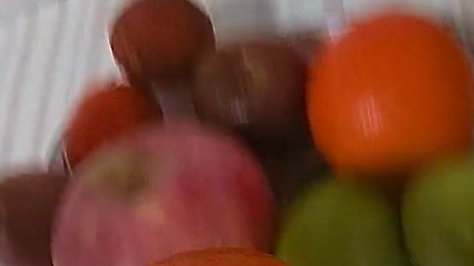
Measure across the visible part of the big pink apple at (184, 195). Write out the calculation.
Actual span ≈ 9.6 cm
Opposite edges: (52, 248), (260, 166)
Span in pixels = √((260 − 52)² + (248 − 166)²) = 224 px
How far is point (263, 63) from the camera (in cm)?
23.8
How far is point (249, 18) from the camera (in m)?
0.328
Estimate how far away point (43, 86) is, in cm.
40.0
